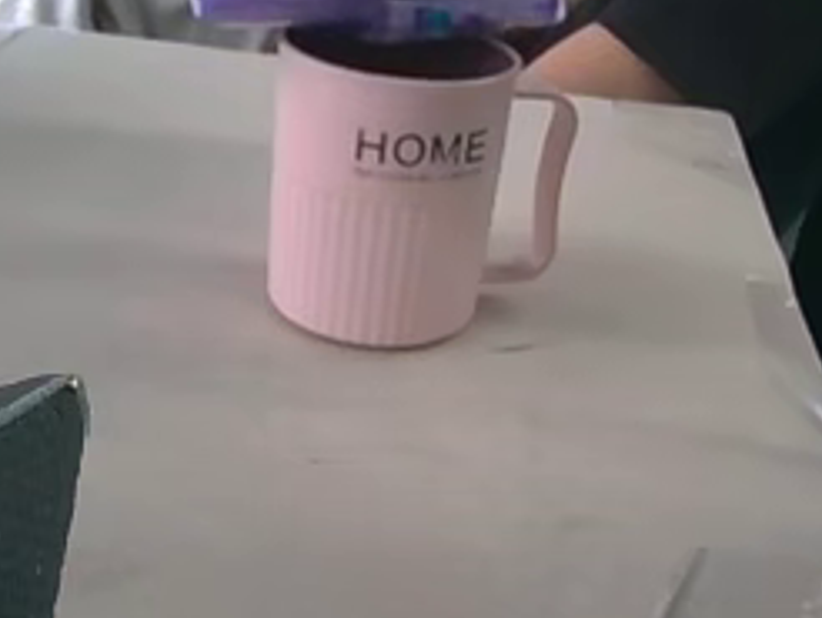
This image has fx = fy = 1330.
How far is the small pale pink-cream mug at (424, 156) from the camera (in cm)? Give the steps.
Physical span ≈ 9.9 cm
Endpoints: (413, 345), (431, 42)
Apparent span = √((431 - 413)² + (345 - 42)²) = 304 px
Depth = focal length · physical span / apparent span = 1330 · 9.9 / 304 = 43.3 cm
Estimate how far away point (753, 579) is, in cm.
35.1
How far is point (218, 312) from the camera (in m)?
0.45
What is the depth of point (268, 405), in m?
0.40
